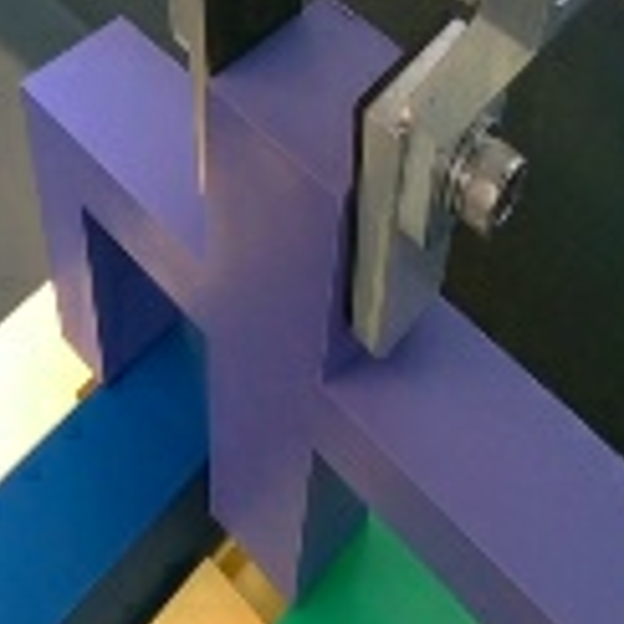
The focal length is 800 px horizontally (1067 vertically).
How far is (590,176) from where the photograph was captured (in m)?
0.286

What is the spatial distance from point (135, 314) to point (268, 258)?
3.48 inches

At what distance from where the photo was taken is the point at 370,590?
20.0 centimetres

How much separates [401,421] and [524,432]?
2.2cm

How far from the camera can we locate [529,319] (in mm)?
316

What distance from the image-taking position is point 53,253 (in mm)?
211

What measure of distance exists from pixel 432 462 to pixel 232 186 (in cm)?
5.1

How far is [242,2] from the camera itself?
0.135m

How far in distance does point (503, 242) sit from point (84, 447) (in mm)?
176

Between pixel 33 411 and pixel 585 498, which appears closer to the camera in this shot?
pixel 585 498

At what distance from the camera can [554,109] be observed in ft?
0.943

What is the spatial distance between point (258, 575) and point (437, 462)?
0.132 meters

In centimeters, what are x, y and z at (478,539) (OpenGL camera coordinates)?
(2.8, -2.9, -13.3)

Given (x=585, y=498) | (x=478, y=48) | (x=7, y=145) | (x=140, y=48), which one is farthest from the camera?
(x=7, y=145)

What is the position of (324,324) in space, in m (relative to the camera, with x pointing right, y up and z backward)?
(0.002, -0.002, -0.139)

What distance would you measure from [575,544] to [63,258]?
0.138m

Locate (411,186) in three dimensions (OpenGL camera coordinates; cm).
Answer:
(1.4, 1.3, -11.7)

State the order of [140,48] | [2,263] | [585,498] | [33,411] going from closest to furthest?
[585,498], [140,48], [33,411], [2,263]

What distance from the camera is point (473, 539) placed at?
0.133m

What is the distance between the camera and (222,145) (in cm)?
13.9

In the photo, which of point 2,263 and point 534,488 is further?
point 2,263

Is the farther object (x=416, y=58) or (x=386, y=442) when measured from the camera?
(x=386, y=442)

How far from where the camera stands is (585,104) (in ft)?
0.918
